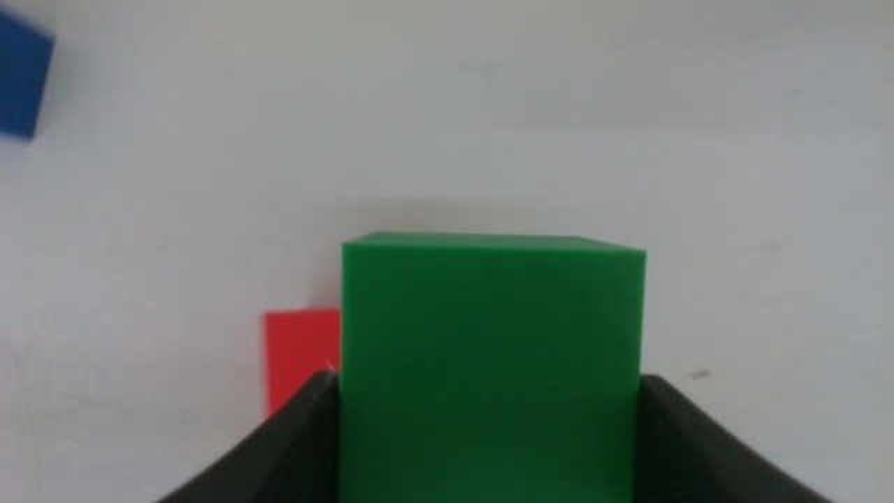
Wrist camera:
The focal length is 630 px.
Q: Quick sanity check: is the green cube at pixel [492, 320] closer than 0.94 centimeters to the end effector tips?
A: nope
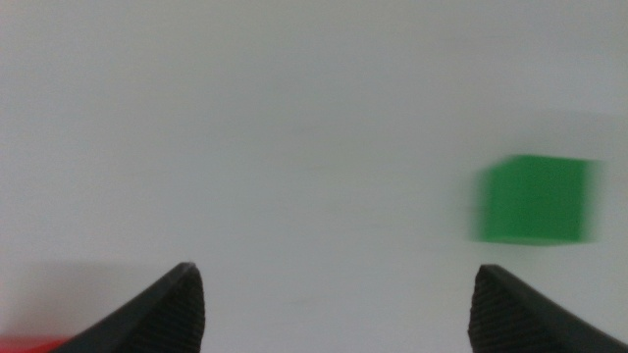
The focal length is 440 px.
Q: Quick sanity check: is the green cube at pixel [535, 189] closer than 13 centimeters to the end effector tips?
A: nope
